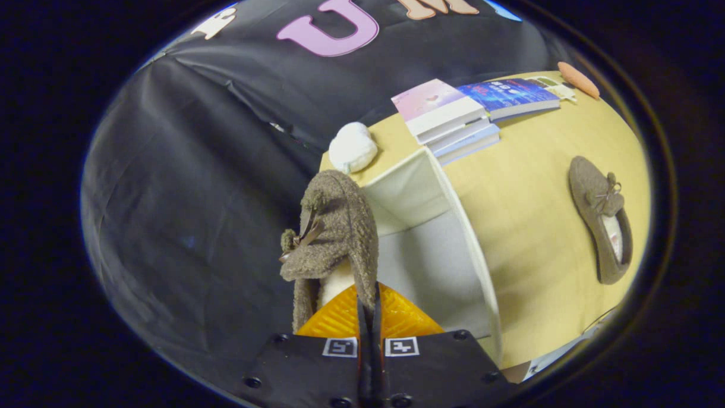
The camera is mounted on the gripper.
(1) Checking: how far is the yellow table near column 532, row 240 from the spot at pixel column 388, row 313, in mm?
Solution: Looks like 277mm.
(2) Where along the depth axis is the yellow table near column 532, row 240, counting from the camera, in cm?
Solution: It's roughly 21.2cm from the lens.
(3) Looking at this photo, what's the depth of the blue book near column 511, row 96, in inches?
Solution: Close to 11.2in.
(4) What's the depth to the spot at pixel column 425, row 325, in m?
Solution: 0.077m from the camera.
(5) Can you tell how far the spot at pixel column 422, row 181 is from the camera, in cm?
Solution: Somewhere near 24.2cm.
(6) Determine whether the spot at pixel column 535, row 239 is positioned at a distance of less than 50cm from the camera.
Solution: Yes
